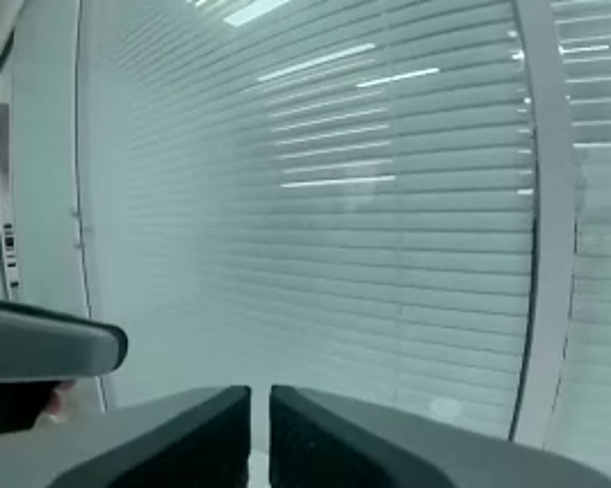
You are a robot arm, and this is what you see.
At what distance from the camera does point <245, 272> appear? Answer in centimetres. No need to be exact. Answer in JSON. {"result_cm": 56}
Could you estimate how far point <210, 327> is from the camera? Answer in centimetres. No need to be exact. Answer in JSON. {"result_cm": 62}
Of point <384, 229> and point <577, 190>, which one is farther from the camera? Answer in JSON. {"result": "point <384, 229>"}
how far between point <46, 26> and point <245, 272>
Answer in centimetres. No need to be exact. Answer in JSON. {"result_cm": 135}
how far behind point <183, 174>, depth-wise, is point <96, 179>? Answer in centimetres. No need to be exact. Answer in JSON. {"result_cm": 20}
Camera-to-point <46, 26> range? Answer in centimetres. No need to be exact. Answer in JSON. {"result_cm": 99}
